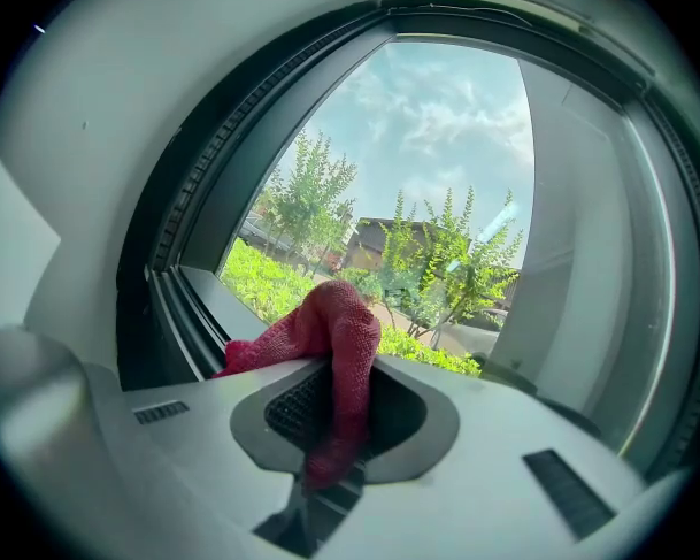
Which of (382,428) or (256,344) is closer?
(382,428)

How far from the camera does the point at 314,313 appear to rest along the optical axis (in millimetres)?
104

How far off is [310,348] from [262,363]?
31mm

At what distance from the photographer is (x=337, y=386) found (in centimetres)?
8.3

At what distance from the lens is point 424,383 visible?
6.6cm

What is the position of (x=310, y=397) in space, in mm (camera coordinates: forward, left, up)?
(77, 19, -59)

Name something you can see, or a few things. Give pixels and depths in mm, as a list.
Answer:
- cloth [338,352]: 86 mm

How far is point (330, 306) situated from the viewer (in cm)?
9.9

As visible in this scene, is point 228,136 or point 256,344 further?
point 228,136

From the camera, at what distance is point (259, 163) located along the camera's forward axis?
7.68 inches

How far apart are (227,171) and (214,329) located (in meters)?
0.184

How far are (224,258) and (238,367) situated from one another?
0.193 meters

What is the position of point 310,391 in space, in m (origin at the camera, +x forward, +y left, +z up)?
(0.077, 0.019, -0.055)

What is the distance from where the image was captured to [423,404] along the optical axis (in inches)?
2.17

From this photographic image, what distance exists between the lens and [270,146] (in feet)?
0.635

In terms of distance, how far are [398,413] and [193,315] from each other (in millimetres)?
166

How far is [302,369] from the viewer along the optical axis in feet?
0.261
